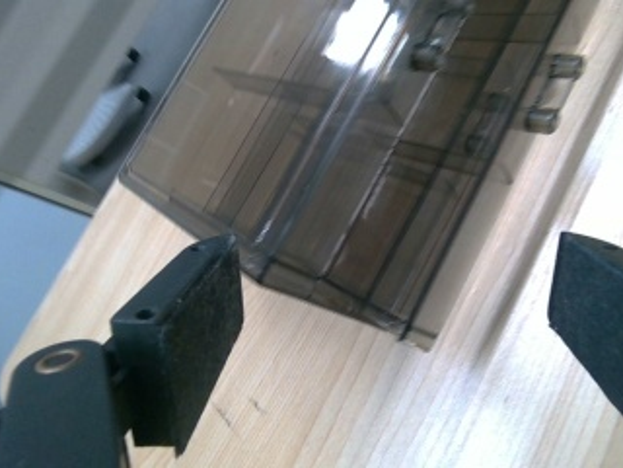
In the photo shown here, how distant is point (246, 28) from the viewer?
249mm

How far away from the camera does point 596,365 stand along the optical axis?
3.08 inches

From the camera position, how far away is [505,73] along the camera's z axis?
21.4cm

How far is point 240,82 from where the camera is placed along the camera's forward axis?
257 millimetres

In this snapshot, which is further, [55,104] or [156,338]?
[55,104]

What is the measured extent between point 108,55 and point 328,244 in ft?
4.42

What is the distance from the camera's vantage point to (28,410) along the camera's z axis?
56 millimetres

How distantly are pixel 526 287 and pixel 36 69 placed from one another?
1345 millimetres

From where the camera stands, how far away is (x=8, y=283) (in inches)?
48.70

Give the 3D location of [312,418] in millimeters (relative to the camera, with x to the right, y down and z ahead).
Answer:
(1, 101, 232)

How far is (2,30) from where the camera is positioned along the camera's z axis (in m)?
1.09

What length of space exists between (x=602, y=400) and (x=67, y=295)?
1.460 ft

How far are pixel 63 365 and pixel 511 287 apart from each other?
185mm

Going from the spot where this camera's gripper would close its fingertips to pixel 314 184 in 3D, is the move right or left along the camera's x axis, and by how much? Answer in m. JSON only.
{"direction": "left", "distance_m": 0.019}

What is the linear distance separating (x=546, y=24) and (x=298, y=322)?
8.75 inches

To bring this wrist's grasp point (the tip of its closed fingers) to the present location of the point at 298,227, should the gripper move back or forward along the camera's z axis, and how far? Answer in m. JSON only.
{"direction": "forward", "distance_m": 0.040}

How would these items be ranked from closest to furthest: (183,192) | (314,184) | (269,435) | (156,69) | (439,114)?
(314,184) → (439,114) → (183,192) → (269,435) → (156,69)

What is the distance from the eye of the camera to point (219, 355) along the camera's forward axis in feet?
0.29

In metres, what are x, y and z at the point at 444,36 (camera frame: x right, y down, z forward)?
(0.052, -0.077, 0.160)

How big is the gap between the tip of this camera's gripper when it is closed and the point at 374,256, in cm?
7.7

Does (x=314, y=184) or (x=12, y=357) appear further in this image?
(x=12, y=357)

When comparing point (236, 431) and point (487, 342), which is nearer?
point (487, 342)

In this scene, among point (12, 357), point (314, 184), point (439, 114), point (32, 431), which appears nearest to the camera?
point (32, 431)

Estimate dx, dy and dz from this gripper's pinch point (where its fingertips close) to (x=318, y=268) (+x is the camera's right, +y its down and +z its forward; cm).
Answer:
(-1.7, 0.6, 5.3)

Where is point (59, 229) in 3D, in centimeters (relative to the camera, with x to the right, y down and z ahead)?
(-72.4, -1.4, 128.7)

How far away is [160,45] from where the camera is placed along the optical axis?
1.83 meters

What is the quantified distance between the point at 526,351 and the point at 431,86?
0.12m
